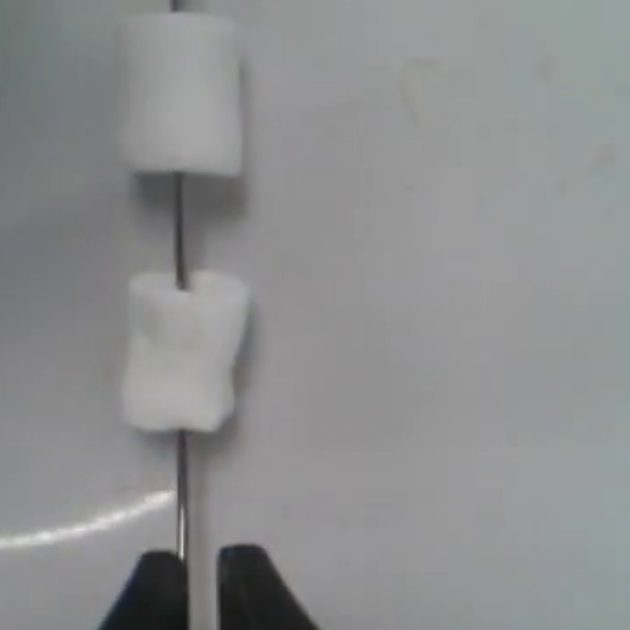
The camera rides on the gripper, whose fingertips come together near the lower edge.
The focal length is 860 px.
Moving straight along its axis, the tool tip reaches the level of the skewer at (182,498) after 4.8 centimeters.
